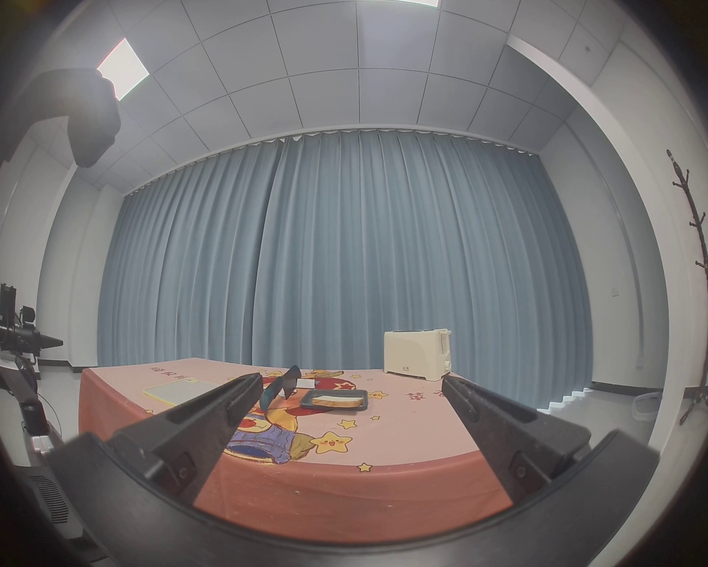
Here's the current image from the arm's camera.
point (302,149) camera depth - 5.3 ft
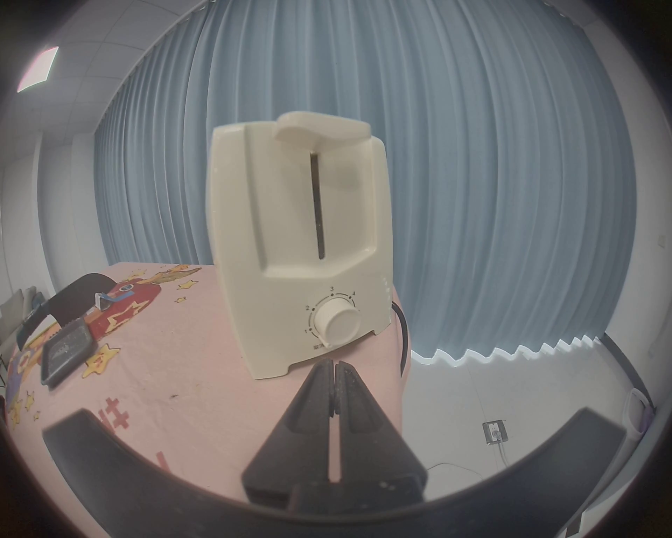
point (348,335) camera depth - 0.4 ft
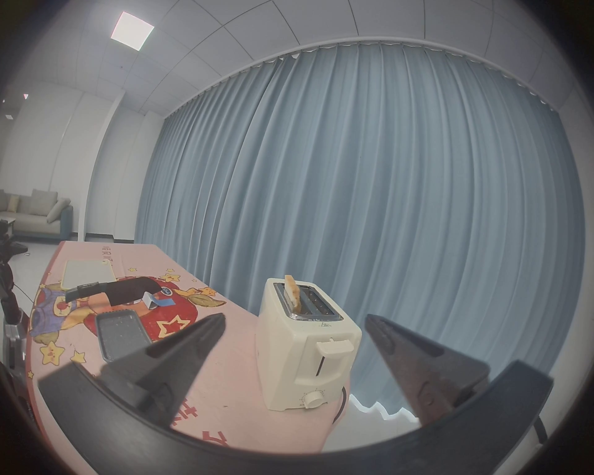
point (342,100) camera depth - 2.9 ft
